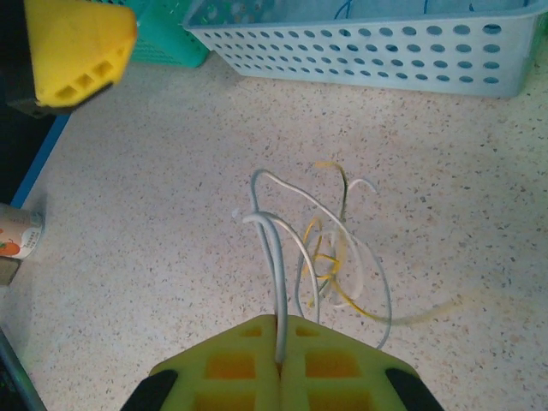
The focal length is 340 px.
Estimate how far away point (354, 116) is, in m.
0.287
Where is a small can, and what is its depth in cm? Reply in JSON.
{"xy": [21, 226], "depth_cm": 47.6}
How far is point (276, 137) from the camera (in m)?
0.324
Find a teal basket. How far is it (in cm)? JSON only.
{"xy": [164, 43], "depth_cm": 37.2}
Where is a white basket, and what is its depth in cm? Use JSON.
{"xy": [463, 51], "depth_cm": 19.9}
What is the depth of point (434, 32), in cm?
19.4
